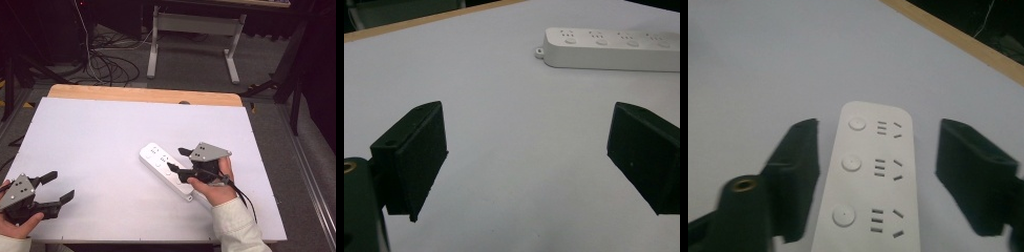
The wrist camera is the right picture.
1. i need the depth for the strip at (868, 173)
Measure in centimetres. Format: JSON
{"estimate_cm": 19.2}
2. Along the viewing direction, how far away is pixel (988, 245) in centimetres? Format: JSON
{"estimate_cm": 20.1}
3. Is it pixel (1019, 240) or pixel (767, 20) that's farther from the camera? Format: JSON
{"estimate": "pixel (767, 20)"}
4. Depth estimate for pixel (946, 237), please. Measure in centimetres. Format: JSON
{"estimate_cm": 20.1}
